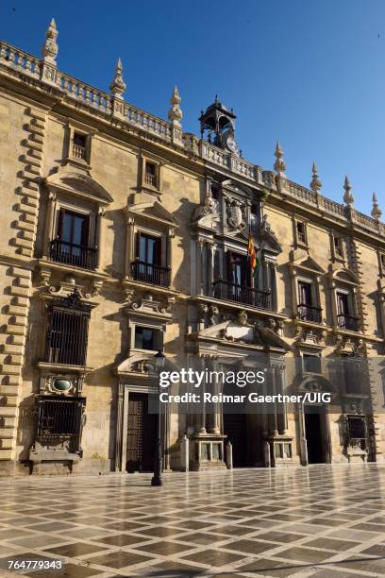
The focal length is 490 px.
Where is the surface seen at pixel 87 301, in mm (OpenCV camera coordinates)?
(-3629, 439, 16859)

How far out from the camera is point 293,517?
311 inches

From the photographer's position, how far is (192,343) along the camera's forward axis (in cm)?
1961

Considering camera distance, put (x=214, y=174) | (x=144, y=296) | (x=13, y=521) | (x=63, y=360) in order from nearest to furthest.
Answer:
1. (x=13, y=521)
2. (x=63, y=360)
3. (x=144, y=296)
4. (x=214, y=174)

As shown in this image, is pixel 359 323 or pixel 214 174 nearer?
pixel 214 174

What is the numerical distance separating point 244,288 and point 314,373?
19.5 ft

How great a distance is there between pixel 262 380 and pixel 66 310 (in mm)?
9805

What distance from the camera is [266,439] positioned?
68.5 ft

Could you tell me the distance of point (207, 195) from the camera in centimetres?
2217

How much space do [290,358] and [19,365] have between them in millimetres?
12984

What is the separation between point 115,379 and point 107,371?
0.42m

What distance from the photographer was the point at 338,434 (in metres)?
24.4

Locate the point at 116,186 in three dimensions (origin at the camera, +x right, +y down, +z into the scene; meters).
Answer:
(-2.99, -4.03, 19.25)

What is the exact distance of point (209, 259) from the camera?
21234mm

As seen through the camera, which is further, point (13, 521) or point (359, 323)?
point (359, 323)

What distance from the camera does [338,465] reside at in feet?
74.1

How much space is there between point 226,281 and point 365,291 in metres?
11.6

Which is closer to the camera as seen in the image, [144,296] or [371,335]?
[144,296]

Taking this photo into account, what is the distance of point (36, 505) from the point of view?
888 centimetres

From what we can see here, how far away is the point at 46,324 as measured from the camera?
15.8 meters

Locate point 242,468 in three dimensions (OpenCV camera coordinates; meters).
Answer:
(1.98, 7.18, 19.53)

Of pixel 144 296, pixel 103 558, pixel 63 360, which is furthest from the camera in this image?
pixel 144 296

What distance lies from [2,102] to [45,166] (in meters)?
2.53
